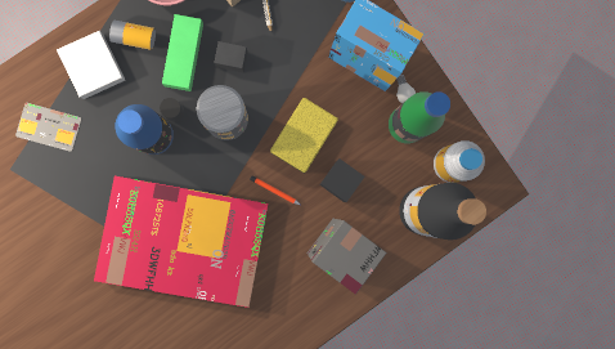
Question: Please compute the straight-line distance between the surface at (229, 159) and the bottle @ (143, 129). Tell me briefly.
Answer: Roughly 18.7 centimeters in a straight line.

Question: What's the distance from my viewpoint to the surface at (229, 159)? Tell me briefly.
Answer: Close to 113.3 centimeters.

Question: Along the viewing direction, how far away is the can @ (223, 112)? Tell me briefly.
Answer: The camera is 101.4 centimeters from the can @ (223, 112).

